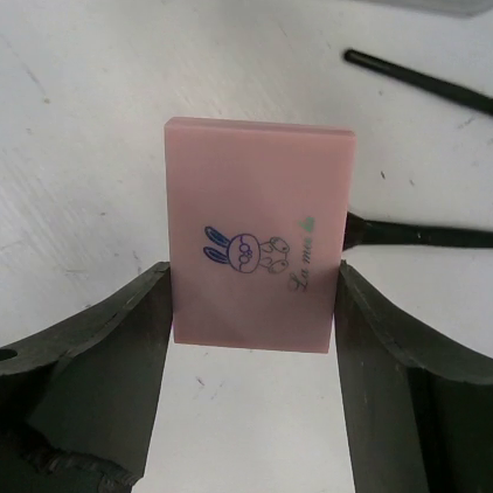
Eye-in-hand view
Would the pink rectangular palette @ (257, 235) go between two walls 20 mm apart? nope
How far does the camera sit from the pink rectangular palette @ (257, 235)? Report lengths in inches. Roughly 5.3 in from the viewpoint.
